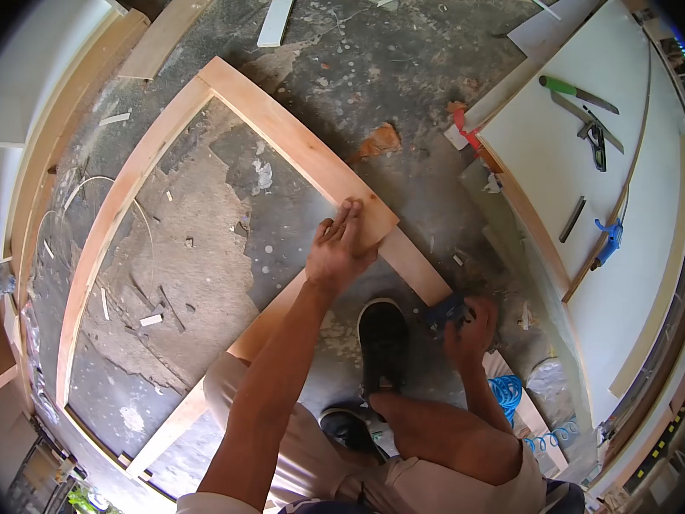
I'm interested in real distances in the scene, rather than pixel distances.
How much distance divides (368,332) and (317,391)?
0.703 feet

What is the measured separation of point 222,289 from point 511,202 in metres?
0.59

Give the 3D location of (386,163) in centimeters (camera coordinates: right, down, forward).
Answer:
(8.5, -17.9, 48.4)

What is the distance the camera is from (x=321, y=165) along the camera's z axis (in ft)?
1.45

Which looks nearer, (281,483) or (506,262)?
(281,483)

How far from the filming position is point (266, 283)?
19.99 inches

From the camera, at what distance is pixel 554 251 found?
36.0 cm

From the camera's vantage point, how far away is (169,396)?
54.2cm

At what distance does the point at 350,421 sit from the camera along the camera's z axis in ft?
1.75

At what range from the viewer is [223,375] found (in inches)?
14.93

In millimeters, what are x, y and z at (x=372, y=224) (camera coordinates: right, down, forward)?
(52, -58, 465)

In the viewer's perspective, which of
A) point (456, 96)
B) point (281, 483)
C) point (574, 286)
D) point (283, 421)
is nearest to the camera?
point (283, 421)

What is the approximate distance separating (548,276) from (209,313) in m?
0.72

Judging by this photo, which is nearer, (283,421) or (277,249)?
(283,421)

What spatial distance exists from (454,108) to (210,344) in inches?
29.34

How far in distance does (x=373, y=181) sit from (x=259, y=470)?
19.11 inches

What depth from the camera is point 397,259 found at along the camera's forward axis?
50.8 cm

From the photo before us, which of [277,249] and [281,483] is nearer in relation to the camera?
[281,483]

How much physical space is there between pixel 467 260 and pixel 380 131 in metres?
0.32

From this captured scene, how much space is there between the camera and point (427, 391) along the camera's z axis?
561mm

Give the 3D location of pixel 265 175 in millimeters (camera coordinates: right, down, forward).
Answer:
(-146, -158, 477)

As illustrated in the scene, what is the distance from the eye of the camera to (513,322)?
556 millimetres

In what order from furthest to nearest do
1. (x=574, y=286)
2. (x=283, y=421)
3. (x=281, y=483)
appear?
(x=574, y=286) → (x=281, y=483) → (x=283, y=421)
